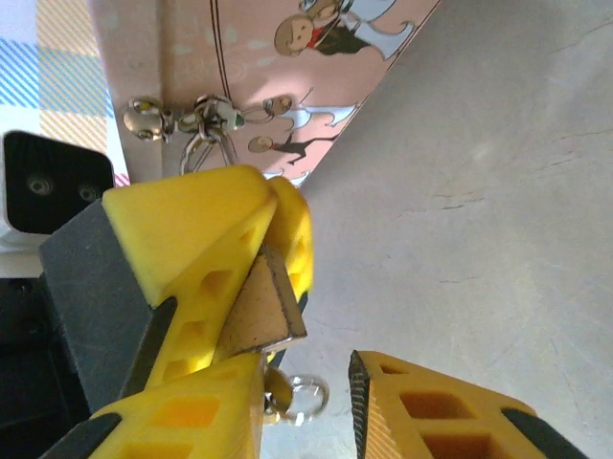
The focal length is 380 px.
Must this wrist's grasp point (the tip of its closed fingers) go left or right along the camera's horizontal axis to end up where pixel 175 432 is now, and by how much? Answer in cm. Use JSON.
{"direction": "left", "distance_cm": 2.1}

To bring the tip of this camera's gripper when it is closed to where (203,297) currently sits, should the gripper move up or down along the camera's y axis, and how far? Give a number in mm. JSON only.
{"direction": "up", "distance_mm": 19}

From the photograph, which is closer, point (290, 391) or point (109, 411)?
point (109, 411)

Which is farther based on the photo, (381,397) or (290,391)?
(290,391)

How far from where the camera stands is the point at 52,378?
0.342 ft

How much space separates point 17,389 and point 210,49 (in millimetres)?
103

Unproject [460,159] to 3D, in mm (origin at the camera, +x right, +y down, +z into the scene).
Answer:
(56, -26, 133)

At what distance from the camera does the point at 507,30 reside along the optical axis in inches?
4.62

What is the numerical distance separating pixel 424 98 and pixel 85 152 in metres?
0.140

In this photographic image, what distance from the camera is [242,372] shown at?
3.08 inches

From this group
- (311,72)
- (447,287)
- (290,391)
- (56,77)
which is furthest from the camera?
(56,77)

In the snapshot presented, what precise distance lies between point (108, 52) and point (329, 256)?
0.140 meters

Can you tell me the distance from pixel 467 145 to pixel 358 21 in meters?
0.058

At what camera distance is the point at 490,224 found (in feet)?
0.406

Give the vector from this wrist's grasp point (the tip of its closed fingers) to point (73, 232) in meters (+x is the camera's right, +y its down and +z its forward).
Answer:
(-0.060, -0.035, 0.003)

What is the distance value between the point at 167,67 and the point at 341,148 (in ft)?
0.351

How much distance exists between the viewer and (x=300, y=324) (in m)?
0.091

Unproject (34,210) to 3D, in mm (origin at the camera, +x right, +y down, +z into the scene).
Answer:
(-96, -7, 134)

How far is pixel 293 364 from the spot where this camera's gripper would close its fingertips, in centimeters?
15.5

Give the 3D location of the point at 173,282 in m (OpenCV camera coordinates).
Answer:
(-0.026, 0.011, 0.077)

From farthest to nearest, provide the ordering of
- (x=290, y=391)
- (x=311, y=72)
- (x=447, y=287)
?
(x=447, y=287) → (x=311, y=72) → (x=290, y=391)

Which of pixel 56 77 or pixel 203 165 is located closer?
pixel 203 165

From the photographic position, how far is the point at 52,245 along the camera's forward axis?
0.101 meters

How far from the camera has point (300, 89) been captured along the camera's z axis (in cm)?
12.2

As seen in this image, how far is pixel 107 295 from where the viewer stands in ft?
0.278

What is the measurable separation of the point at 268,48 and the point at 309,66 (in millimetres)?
16

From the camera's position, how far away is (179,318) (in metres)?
0.082
